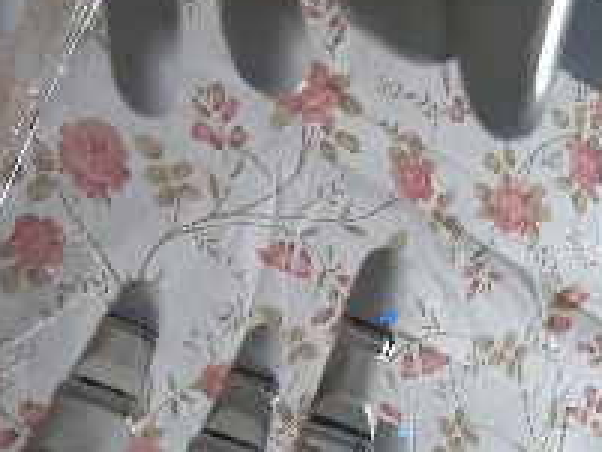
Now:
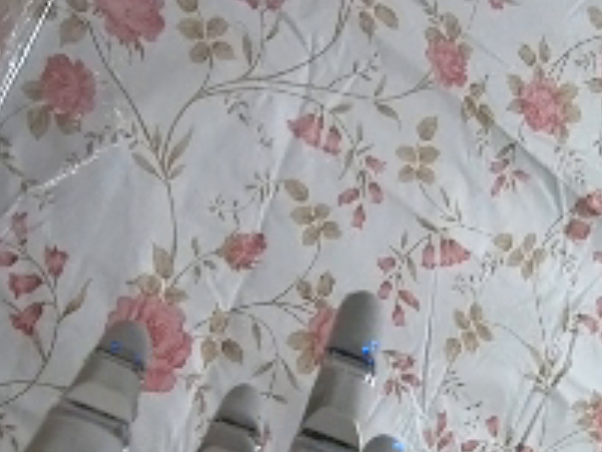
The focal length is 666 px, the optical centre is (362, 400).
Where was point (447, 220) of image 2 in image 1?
[425, 328]
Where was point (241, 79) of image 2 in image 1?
[208, 217]
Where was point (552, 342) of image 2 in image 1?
[542, 439]
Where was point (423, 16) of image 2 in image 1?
[385, 137]
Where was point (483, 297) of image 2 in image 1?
[468, 401]
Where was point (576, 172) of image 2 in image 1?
[551, 268]
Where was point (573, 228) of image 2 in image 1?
[554, 323]
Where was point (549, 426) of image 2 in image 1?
out of view
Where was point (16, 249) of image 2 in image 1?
out of view
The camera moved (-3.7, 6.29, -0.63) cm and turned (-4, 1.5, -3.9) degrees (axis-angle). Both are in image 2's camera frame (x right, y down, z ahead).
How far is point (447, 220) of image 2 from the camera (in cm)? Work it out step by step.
In image 1: (425, 328)
Lens distortion: small, but non-square pixels can throw off triangulation
Estimated depth ≈ 72.1 cm
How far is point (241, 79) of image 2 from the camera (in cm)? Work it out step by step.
In image 1: (208, 217)
Lens distortion: small, but non-square pixels can throw off triangulation
Estimated depth ≈ 62.9 cm
